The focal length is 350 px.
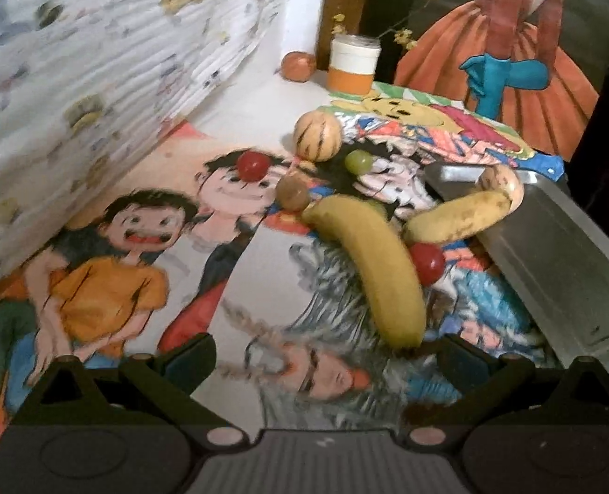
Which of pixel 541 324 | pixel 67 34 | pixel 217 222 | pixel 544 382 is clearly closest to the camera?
pixel 544 382

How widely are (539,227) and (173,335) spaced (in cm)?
35.2

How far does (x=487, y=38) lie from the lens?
674 mm

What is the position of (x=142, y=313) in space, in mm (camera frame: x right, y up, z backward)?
(-94, -38, -181)

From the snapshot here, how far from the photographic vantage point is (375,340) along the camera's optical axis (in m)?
0.19

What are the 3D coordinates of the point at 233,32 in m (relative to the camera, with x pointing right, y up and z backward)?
(-0.089, 0.256, -0.351)

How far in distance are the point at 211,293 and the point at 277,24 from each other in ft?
1.85

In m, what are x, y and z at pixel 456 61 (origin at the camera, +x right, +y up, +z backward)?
(0.383, 0.485, -0.738)

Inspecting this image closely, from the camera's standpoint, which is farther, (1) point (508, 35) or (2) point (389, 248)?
(1) point (508, 35)

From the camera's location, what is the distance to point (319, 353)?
176 millimetres

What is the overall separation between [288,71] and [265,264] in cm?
49.3

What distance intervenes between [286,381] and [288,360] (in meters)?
0.01

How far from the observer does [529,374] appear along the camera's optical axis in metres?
0.07

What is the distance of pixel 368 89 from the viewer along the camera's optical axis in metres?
0.57

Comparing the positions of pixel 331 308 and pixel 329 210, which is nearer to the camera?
pixel 331 308

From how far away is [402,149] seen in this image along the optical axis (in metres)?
0.41

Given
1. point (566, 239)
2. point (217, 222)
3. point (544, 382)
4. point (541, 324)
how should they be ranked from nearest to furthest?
point (544, 382) < point (541, 324) < point (217, 222) < point (566, 239)

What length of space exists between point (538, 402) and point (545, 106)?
1002 millimetres

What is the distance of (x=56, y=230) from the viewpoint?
0.19 m

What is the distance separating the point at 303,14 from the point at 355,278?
599mm

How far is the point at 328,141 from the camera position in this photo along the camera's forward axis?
32.9cm

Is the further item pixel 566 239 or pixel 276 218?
pixel 566 239

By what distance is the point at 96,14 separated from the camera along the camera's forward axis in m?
0.15
